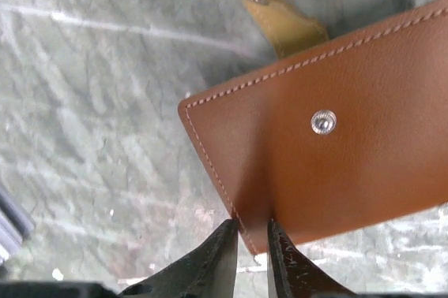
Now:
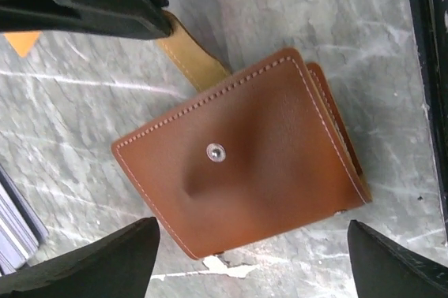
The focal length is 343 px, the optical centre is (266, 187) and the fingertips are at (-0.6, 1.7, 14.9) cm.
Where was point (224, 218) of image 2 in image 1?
[313, 206]
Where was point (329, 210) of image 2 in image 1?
[437, 201]
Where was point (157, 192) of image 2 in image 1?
[230, 170]
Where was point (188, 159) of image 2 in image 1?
[283, 129]
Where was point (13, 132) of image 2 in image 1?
out of view
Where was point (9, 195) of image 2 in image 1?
out of view
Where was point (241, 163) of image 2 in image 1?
[353, 137]
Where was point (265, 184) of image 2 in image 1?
[378, 166]
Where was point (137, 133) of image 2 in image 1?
[220, 91]
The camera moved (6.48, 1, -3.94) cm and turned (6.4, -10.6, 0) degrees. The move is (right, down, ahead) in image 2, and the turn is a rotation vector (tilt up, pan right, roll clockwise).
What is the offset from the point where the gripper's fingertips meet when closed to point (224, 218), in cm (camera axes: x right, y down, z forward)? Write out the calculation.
Same point in image 1: (313, 206)
Lens distortion: small
Corrected for the turn = (313, 206) rotated by (-6.4, 10.6, 0) degrees = (381, 247)
Disparity in x = 381 - 224 = 157 px
Pixels from centre = 381 - 266 = 115 px
Depth = (focal length * move right - pixels from centre * move ahead) / disparity = (343 * 6.48 - 115 * (-3.94)) / 157 = (2222.64 - (-453.1)) / 157 = 2675.74 / 157 = 17.0 cm
Right of the camera = (x - centre x) * depth / focal length = (224 - 266) * 17.0 / 343 = -2.1 cm
Down from the camera = (y - centre y) * depth / focal length = (218 - 187) * 17.0 / 343 = 1.5 cm
From the fingertips = (right, down, depth) - fingertips = (-2.1, 1.5, 17.0) - (-0.6, 1.7, 14.9) = (-1.5, -0.2, 2.1) cm
Would closing now pinch that exact spot? maybe
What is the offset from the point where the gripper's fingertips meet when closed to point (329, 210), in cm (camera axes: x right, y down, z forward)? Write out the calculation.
Same point in image 1: (437, 201)
Lens distortion: small
Corrected for the turn = (437, 201) rotated by (-6.4, 10.6, 0) degrees = (528, 244)
Disparity in x = 528 - 329 = 199 px
Pixels from centre = 528 - 266 = 262 px
Depth = (focal length * move right - pixels from centre * move ahead) / disparity = (343 * 6.48 - 262 * (-3.94)) / 199 = (2222.64 - (-1032.28)) / 199 = 3254.92 / 199 = 16.4 cm
Right of the camera = (x - centre x) * depth / focal length = (329 - 266) * 16.4 / 343 = 3.0 cm
Down from the camera = (y - centre y) * depth / focal length = (210 - 187) * 16.4 / 343 = 1.1 cm
From the fingertips = (right, down, depth) - fingertips = (3.0, 1.1, 16.4) - (-0.6, 1.7, 14.9) = (3.6, -0.6, 1.5) cm
Would closing now pinch that exact spot? maybe
